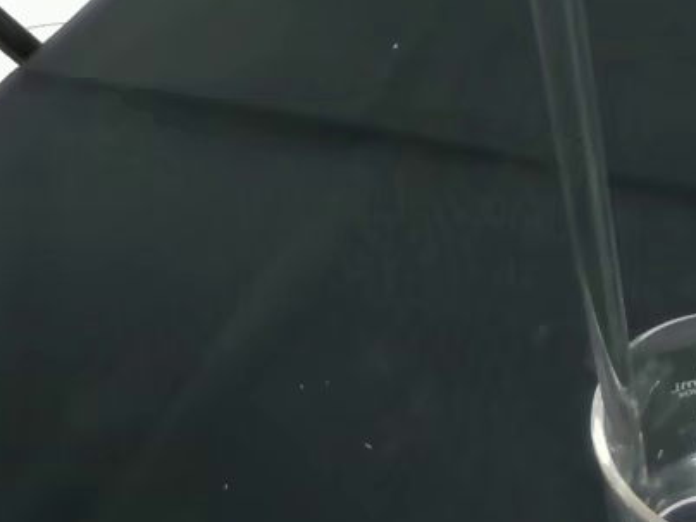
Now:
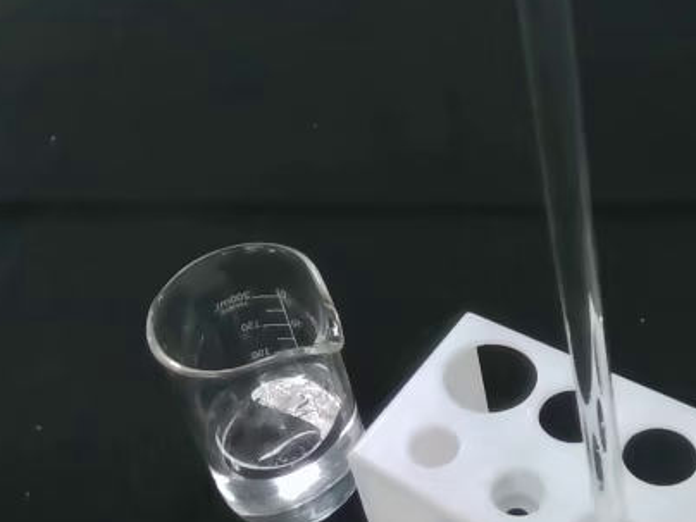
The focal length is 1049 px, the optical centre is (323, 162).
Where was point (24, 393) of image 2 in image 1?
[352, 391]
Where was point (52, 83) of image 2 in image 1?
out of view
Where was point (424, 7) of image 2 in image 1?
out of view
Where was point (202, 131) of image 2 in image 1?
[590, 67]
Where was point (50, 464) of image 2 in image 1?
[383, 505]
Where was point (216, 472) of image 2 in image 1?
out of view
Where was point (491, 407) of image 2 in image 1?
out of view
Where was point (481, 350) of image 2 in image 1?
out of view
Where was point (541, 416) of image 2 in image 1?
out of view
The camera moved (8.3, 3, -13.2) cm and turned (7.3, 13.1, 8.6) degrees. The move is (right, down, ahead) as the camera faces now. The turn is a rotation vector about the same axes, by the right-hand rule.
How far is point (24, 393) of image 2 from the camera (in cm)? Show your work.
In image 1: (352, 391)
Lens distortion: small
Corrected for the turn = (352, 391) rotated by (-7.3, -13.1, -8.6) degrees = (153, 552)
Disparity in y = 552 - 393 = 159 px
Pixels from centre = 552 - 162 = 390 px
Depth = (focal length * move down - pixels from centre * move ahead) / disparity = (1049 * 3 - 390 * (-13.2)) / 159 = (3147 - (-5148)) / 159 = 8295 / 159 = 52.2 cm
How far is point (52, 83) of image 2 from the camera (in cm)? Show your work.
In image 1: out of view, so can't triangulate
Estimated depth ≈ 74.9 cm
